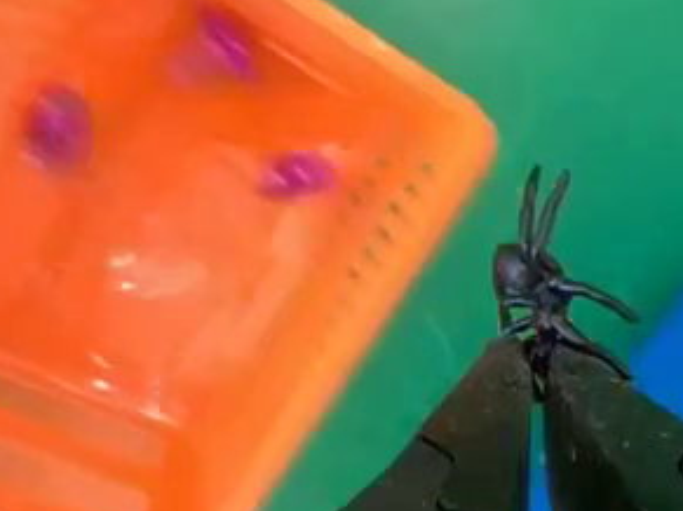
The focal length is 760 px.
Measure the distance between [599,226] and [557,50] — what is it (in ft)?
0.210

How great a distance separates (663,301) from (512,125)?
9.3 cm

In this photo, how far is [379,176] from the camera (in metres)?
0.228

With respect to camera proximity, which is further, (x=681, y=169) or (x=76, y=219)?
(x=681, y=169)

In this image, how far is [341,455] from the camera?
0.276 meters

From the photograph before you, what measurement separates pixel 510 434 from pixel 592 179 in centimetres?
19.6

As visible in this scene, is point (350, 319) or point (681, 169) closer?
point (350, 319)

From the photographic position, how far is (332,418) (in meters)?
0.270

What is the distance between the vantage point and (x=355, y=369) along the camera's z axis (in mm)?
265

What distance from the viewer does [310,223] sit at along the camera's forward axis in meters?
0.242

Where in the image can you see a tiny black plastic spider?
(543, 277)

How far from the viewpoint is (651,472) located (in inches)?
2.55

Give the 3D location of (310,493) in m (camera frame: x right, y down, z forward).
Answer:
(-0.010, 0.085, 0.279)

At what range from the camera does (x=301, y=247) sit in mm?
244

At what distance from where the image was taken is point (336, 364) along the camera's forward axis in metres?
0.196

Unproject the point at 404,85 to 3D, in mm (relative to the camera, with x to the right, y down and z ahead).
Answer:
(15, -41, 181)

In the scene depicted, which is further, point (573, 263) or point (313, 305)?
point (573, 263)

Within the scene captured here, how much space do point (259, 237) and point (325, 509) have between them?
0.108m
